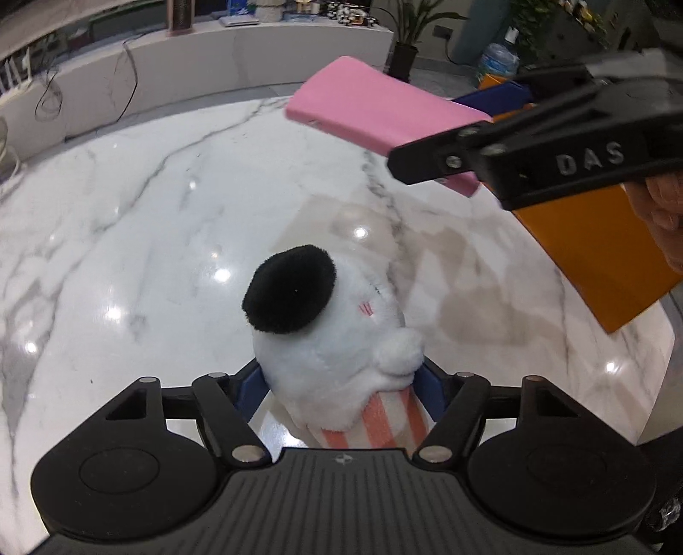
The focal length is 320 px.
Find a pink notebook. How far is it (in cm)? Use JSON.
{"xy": [349, 100], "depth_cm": 14.2}
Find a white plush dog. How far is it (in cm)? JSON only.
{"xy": [333, 342], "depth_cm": 10.6}
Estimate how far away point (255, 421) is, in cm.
16.6
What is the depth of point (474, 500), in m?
0.046
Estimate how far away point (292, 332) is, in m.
0.106
